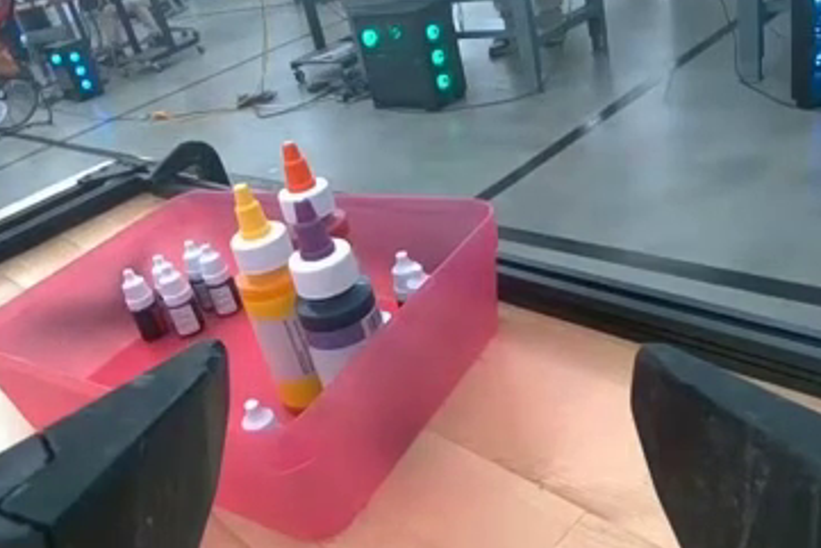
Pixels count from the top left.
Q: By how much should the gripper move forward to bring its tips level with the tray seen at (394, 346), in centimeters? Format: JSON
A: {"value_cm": 17.9}
